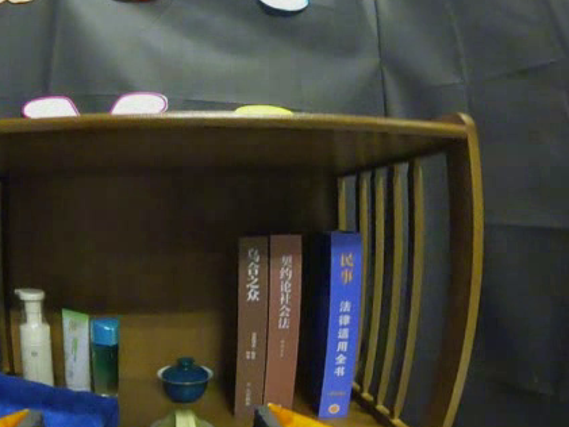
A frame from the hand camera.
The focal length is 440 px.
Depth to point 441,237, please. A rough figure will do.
Point 441,237 sits 1.03 meters from the camera.

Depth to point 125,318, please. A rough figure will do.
Point 125,318 sits 0.65 meters from the camera.

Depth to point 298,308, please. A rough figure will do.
Point 298,308 sits 0.54 meters from the camera.

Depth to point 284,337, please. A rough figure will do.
Point 284,337 sits 0.53 meters from the camera.

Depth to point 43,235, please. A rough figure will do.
Point 43,235 sits 0.63 meters from the camera.

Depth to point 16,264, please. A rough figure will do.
Point 16,264 sits 0.61 meters from the camera.

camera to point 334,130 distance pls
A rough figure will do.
The z-distance from the camera to point 334,130 is 0.39 meters.

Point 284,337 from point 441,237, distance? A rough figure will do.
distance from point 284,337 to point 441,237 is roughly 0.64 meters

